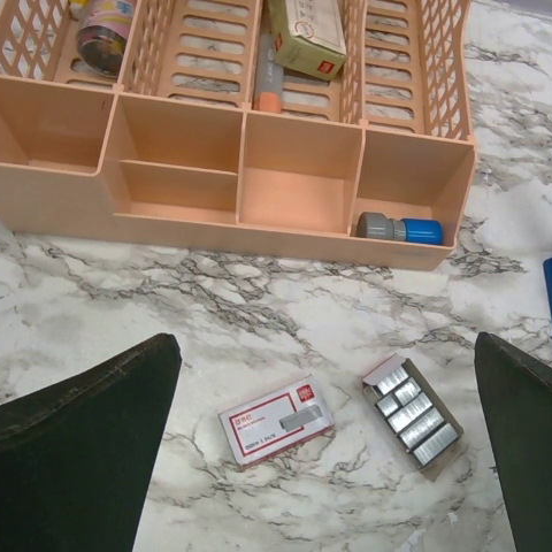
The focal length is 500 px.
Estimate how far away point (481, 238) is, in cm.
43.4
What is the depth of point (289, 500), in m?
0.325
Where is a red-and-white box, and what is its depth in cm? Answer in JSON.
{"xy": [282, 419], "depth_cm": 32.8}
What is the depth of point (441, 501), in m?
0.345
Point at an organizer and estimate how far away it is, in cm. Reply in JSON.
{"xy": [109, 173], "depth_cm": 30.7}
